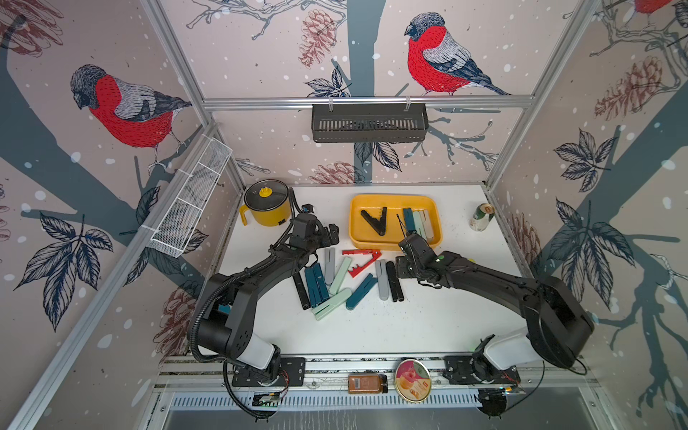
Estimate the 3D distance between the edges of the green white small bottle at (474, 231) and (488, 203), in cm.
12.2
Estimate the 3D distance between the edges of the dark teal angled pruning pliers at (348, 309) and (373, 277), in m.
0.136
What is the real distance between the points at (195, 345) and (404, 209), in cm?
88.5
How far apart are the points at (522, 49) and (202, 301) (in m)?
1.126
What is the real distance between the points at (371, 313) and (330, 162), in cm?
66.5
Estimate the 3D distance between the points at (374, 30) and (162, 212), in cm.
81.4
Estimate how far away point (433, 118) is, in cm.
102.4
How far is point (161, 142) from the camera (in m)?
0.782
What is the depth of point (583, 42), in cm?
77.3
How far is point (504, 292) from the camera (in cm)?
49.4
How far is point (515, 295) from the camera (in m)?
0.475
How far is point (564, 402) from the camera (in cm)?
70.9
